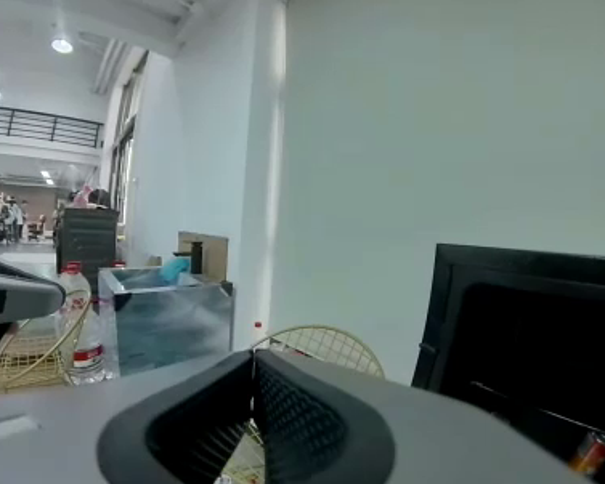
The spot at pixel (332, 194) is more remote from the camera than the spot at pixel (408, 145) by 20.0 cm.
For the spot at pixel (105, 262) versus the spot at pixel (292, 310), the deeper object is the spot at pixel (105, 262).
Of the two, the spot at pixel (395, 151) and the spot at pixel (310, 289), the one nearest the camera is the spot at pixel (395, 151).
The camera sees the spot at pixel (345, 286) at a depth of 101.0 cm.
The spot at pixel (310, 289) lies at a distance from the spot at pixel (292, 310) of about 15.8 cm.
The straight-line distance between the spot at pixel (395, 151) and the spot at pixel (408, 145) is 5.3 cm.
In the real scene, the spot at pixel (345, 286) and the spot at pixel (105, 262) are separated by 199.0 cm, point to point.
